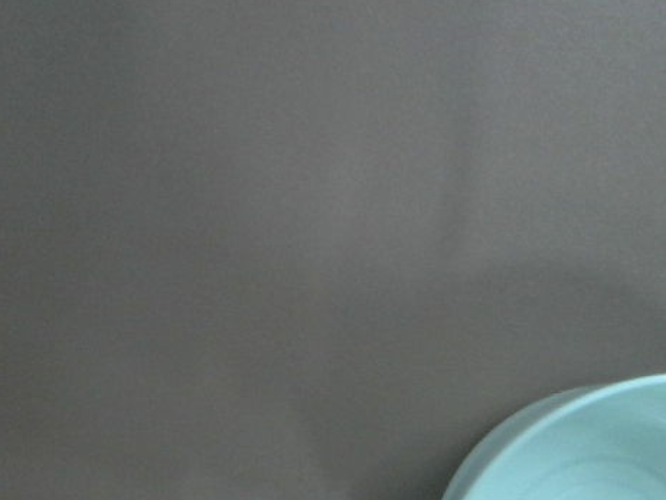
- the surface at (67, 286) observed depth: 17.6 centimeters
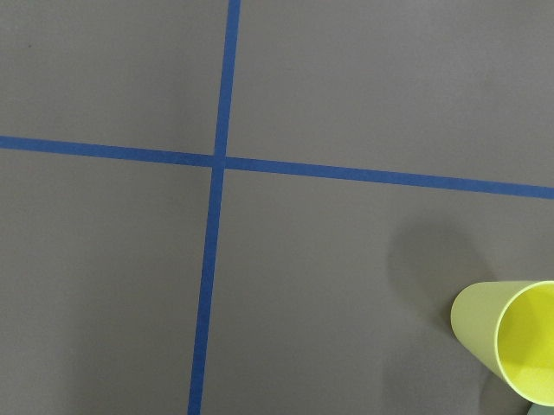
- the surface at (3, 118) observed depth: 32.4 centimeters
